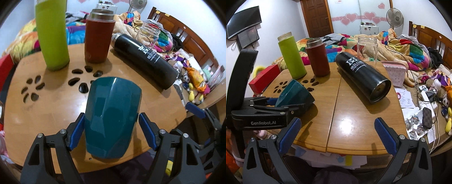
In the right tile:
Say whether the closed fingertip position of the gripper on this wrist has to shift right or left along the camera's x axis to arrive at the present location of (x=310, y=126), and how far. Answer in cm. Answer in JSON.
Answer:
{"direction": "left", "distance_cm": 5.8}

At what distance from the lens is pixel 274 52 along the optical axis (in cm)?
123.4

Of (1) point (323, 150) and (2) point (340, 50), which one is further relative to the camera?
(2) point (340, 50)

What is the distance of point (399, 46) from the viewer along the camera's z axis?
51.0 cm

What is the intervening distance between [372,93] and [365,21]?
218.2 centimetres

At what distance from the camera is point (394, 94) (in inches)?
7.75

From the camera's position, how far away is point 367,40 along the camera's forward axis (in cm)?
21.5

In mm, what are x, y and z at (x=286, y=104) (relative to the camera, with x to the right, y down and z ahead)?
(-95, 19, 145)

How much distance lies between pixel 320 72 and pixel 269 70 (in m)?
0.516

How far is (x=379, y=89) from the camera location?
0.569ft

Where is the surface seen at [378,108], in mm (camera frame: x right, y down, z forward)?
(93, 32, 179)

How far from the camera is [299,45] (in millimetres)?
918

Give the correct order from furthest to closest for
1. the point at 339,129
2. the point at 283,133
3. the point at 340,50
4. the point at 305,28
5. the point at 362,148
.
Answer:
the point at 305,28 → the point at 340,50 → the point at 339,129 → the point at 362,148 → the point at 283,133

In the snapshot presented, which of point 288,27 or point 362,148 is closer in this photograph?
point 362,148

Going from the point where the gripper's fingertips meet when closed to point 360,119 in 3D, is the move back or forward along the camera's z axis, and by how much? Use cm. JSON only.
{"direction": "forward", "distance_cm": 3.9}

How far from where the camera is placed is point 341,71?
30.1 cm

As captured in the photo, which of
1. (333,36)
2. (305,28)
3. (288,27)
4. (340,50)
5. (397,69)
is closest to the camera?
(397,69)

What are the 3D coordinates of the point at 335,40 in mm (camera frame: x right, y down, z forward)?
(-13, -497, 712)

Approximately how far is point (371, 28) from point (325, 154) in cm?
188.7

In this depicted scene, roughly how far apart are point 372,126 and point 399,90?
415 millimetres

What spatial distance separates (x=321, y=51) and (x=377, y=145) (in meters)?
0.272

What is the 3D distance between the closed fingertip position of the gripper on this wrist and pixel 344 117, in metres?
0.051

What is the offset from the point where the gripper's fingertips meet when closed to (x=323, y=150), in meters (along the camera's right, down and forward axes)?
(-0.025, 0.064, 0.004)

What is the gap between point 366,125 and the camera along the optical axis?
15.8 cm

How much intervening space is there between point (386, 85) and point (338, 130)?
13.7 cm

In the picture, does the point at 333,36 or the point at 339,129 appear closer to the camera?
the point at 339,129

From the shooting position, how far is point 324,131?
15.9cm
